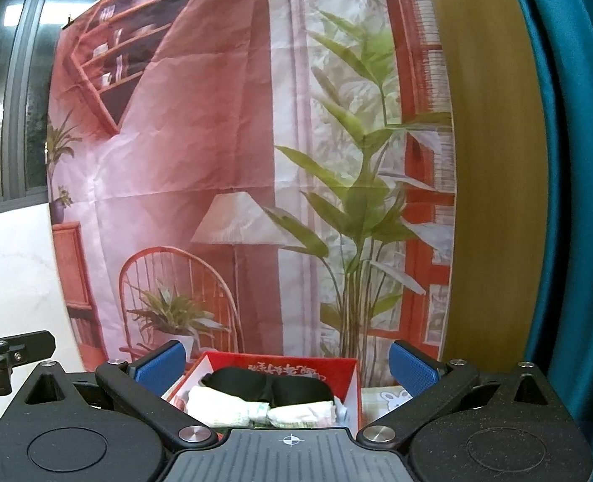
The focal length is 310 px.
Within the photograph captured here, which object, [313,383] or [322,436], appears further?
[313,383]

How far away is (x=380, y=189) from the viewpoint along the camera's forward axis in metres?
0.646

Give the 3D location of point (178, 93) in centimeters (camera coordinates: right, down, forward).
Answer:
(-30.0, -38.9, 70.9)

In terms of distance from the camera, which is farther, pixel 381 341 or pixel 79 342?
pixel 79 342

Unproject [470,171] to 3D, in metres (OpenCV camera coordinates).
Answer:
(0.384, -0.160, 0.605)

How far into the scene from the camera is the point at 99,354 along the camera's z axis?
3.080 ft

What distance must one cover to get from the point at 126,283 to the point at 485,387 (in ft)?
3.173

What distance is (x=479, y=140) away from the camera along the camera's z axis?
0.586m

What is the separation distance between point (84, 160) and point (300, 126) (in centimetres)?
69.8

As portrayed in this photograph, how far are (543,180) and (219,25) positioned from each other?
0.874 m

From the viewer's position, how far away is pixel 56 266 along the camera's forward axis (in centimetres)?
92.8

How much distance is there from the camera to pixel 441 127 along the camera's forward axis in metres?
0.591

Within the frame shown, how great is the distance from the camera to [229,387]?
0.495m

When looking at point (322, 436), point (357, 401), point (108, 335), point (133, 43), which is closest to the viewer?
point (322, 436)

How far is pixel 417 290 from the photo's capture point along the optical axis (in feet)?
2.170

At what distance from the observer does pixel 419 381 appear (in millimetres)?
94

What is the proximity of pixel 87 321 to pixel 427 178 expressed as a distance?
1.155 metres

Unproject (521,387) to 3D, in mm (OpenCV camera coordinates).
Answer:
(69, 42, 68)

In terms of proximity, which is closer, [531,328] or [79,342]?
[531,328]

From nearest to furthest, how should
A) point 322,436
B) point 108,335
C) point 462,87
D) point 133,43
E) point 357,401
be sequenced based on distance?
point 322,436 < point 357,401 < point 462,87 < point 133,43 < point 108,335

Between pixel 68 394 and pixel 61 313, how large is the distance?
132.1 centimetres

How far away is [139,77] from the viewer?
0.724 metres

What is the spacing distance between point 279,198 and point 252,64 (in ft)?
1.100
